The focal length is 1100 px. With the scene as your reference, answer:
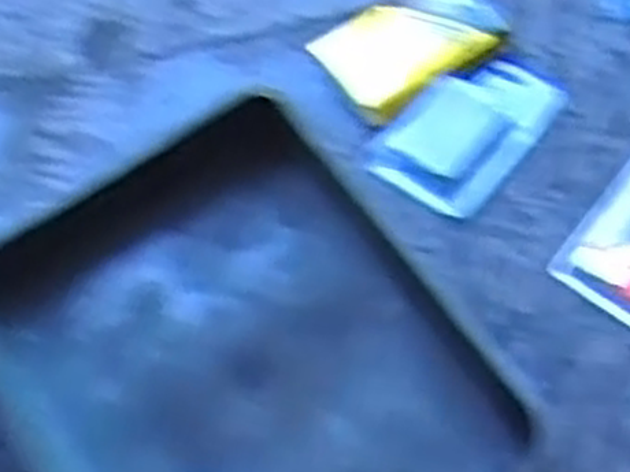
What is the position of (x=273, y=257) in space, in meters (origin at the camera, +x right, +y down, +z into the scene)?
(-0.027, 0.015, 0.788)

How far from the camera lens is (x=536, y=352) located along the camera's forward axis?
0.720 m

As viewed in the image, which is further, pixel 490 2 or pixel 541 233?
pixel 490 2

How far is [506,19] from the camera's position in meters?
0.831

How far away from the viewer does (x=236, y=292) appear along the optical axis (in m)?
0.771

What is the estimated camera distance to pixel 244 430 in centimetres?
73.0

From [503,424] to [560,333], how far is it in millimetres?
85

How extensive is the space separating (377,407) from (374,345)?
0.041m

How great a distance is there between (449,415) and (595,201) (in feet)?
0.621

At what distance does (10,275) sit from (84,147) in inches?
5.28

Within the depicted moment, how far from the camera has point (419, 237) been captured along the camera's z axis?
778mm

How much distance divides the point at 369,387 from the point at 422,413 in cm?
4.1

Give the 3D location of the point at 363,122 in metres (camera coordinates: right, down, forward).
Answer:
(0.037, -0.084, 0.810)

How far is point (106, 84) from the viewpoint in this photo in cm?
88.6

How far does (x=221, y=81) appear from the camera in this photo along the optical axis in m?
0.864

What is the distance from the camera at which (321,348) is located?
2.433ft

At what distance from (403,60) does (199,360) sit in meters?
0.268

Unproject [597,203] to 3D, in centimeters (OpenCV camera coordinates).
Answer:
(20.0, -2.3, 76.1)

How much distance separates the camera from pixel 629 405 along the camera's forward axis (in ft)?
2.261
